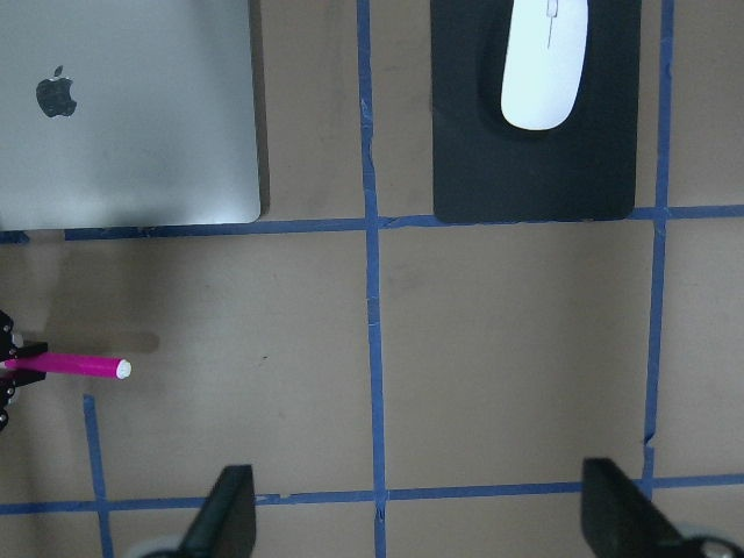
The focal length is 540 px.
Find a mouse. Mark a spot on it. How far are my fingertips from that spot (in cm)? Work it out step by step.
Where the fingertips would meet: at (414, 473), depth: about 16.0 cm
Mouse: at (546, 47), depth: about 40.5 cm
Forward = object depth - fingertip depth = 40.5 - 16.0 = 24.5 cm
Right of the fingertips: about 11.8 cm
Down from the fingertips: about -23.2 cm
Straight-line distance = sqrt(forward^2 + right^2 + down^2) = sqrt(24.5^2 + 11.8^2 + (-23.2)^2) = 35.7 cm
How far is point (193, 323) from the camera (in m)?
0.453
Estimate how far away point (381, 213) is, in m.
0.441
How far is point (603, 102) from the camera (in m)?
0.430
